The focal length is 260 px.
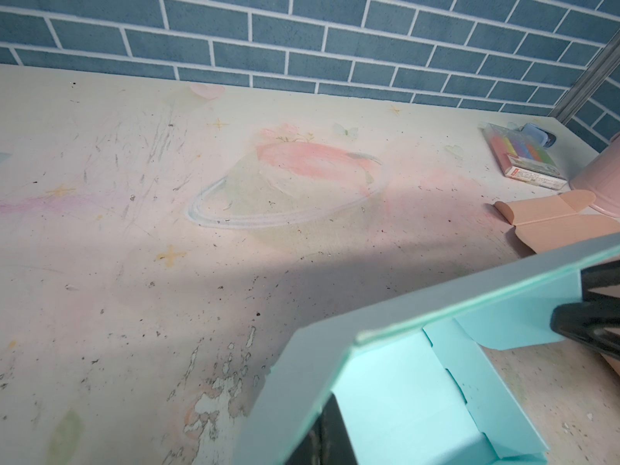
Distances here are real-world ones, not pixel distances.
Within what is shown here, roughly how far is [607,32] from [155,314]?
95.3cm

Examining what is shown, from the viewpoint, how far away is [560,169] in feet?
1.592

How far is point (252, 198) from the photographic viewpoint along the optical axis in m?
0.310

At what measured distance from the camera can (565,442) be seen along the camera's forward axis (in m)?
0.192

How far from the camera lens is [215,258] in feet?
0.827

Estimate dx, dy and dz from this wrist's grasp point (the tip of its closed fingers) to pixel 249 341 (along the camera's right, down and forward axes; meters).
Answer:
(-0.051, 0.025, 0.118)

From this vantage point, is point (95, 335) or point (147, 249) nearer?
point (95, 335)

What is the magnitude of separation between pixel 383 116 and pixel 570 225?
33.8cm

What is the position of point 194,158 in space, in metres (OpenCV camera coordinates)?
(-0.145, -0.085, 0.341)

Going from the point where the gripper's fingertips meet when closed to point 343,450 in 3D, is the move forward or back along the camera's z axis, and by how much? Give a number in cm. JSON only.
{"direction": "back", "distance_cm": 2.7}

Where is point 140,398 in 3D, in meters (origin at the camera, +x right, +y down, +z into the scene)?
(-0.116, 0.106, 0.174)

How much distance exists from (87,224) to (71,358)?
0.123 m

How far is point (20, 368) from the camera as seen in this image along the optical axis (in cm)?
17.6

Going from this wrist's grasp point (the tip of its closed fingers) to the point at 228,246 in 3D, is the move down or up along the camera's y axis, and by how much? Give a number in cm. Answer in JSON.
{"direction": "up", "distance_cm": 4.4}

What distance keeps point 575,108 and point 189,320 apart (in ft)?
3.136

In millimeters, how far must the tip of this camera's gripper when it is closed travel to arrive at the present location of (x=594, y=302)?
134

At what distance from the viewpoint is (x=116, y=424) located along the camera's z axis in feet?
0.538

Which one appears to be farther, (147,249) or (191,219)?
(191,219)

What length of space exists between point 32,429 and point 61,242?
14.3cm

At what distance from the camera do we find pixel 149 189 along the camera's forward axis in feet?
0.972

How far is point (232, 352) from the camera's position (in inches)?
7.92

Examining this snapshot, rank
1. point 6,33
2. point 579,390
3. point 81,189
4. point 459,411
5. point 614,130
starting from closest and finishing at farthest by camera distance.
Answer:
point 459,411 < point 579,390 < point 81,189 < point 6,33 < point 614,130

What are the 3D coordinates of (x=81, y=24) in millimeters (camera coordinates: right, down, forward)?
(-335, -284, 421)

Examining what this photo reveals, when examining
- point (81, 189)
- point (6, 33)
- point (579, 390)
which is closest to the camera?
point (579, 390)

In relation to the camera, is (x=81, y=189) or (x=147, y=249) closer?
(x=147, y=249)

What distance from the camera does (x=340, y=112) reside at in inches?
18.91

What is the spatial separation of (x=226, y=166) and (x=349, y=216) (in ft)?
0.546
